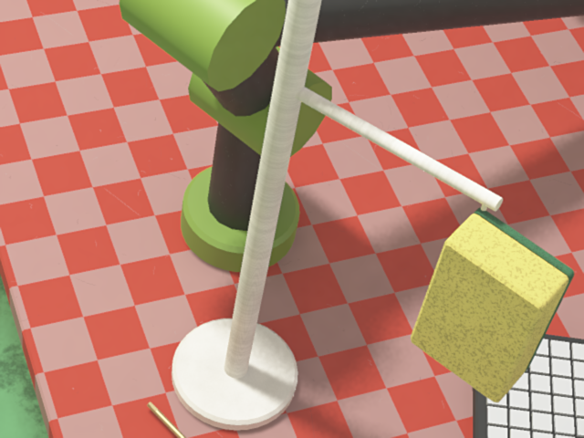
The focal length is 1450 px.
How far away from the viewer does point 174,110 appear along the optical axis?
1.39 meters

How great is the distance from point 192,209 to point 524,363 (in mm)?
433

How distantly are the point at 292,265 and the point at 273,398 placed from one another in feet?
0.49

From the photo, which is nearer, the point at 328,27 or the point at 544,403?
the point at 328,27

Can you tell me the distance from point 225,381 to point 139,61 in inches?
15.11

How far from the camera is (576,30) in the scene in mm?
1539

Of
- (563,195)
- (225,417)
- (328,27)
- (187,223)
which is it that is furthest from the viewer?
(563,195)

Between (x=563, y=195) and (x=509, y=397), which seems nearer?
(x=509, y=397)

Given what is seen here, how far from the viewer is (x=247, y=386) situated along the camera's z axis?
119.2 centimetres

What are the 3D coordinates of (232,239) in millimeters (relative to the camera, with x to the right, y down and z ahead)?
(-52, 18, 1258)

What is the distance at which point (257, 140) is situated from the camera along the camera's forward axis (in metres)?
1.14

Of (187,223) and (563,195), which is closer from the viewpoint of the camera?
(187,223)

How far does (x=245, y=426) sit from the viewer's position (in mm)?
1174

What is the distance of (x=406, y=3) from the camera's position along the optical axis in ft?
3.62

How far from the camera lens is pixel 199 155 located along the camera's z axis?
136.0 cm

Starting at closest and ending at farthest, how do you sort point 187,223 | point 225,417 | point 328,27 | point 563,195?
1. point 328,27
2. point 225,417
3. point 187,223
4. point 563,195

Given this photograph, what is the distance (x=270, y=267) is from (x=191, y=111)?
196 mm

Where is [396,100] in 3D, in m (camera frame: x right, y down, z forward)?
(0.104, -0.117, 1.439)

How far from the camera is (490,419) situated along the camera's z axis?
1.20 m

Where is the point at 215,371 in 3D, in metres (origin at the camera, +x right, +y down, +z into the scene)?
(-0.063, 0.126, 1.196)

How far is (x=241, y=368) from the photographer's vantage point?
1.18 metres

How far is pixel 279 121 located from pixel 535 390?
0.40 m

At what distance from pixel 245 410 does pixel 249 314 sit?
9.7cm
